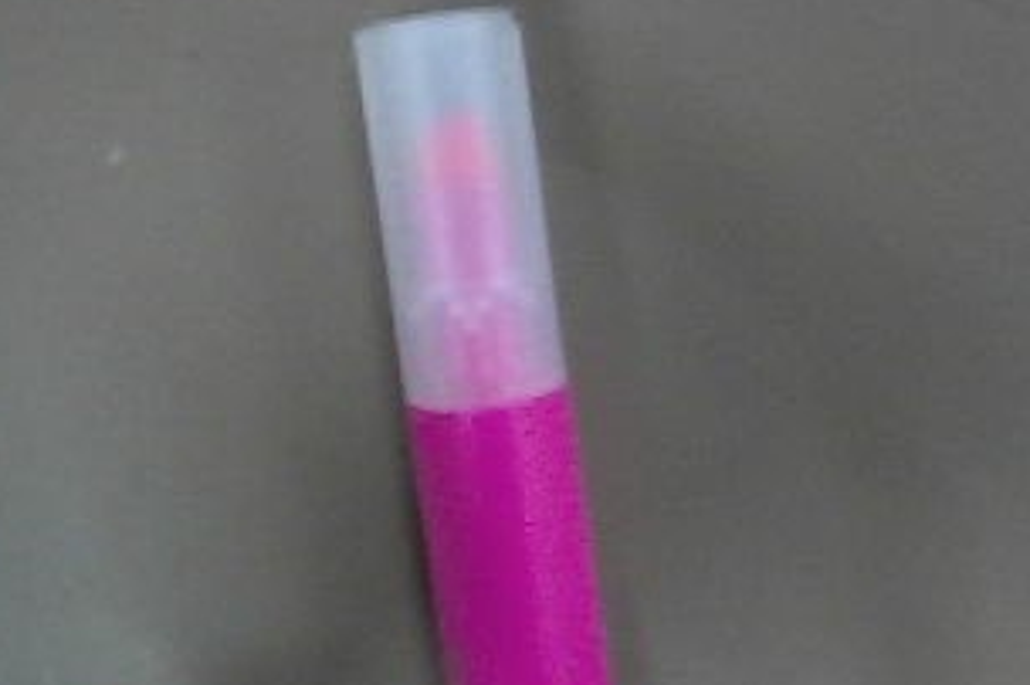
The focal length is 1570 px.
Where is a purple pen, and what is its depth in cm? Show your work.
Pixel: (448, 106)
Opposite edges: (430, 581), (591, 558)
Size in pixels = √((591 - 430)² + (581 - 558)²) = 163 px
Physical size ≈ 1.5 cm
Depth = focal length · physical size / size in pixels = 1570 · 1.5 / 163 = 14.4 cm
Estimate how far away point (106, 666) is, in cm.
15.4
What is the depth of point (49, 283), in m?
0.151
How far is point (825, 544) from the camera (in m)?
0.154
